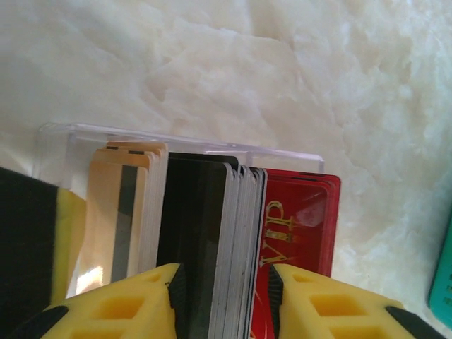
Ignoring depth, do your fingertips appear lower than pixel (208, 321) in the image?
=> No.
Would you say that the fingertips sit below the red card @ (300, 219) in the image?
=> Yes.
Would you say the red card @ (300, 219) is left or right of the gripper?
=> Right.
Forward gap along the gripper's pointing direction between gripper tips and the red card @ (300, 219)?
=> Around 0.021 m.
